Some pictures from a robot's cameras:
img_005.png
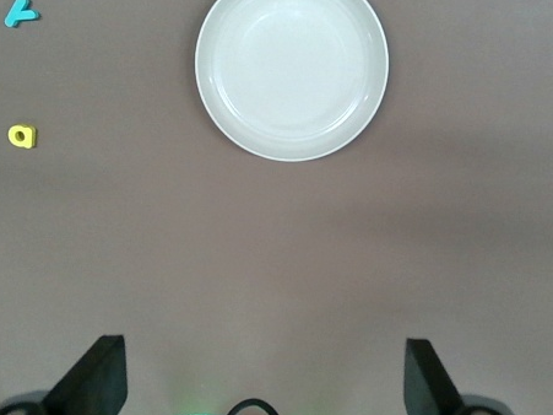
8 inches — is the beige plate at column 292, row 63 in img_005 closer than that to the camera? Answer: Nope.
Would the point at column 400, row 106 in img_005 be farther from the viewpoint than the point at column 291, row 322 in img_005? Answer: Nope.
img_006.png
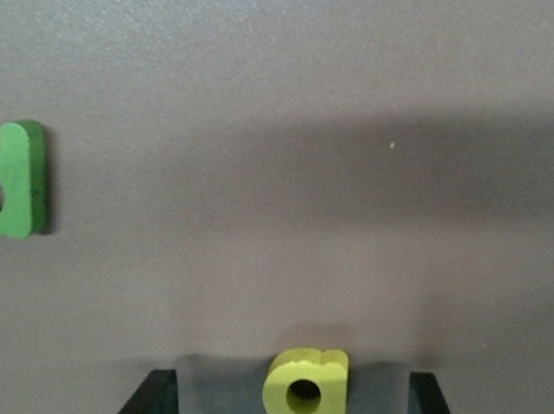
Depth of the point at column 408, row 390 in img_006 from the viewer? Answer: Somewhere near 5.6 inches.
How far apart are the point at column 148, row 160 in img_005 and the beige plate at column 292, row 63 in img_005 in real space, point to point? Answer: It's about 7.7 inches.
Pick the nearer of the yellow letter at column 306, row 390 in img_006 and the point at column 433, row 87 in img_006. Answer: The nearer one is the point at column 433, row 87 in img_006.
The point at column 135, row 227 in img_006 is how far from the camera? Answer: Close to 6.1 inches.
